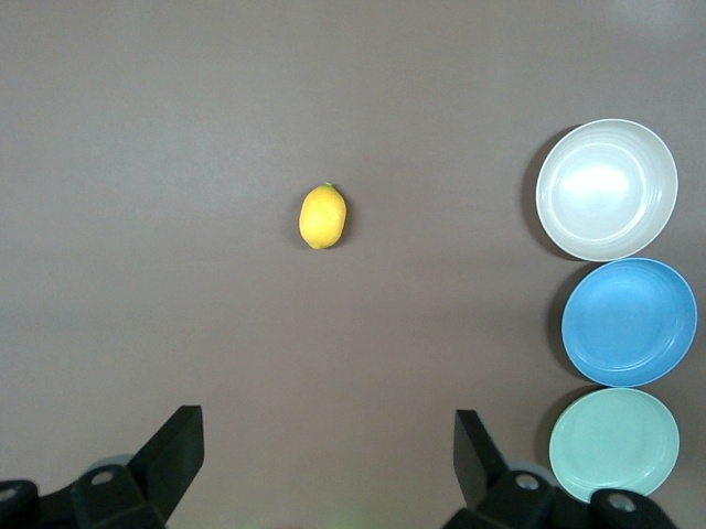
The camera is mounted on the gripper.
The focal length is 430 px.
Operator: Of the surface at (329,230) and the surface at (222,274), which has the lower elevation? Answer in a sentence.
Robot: The one that's lower is the surface at (222,274).
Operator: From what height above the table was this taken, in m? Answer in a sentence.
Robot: The camera is 0.63 meters above the table.
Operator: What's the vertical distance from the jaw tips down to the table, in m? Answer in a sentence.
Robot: The fingertips are 0.48 meters off the table.
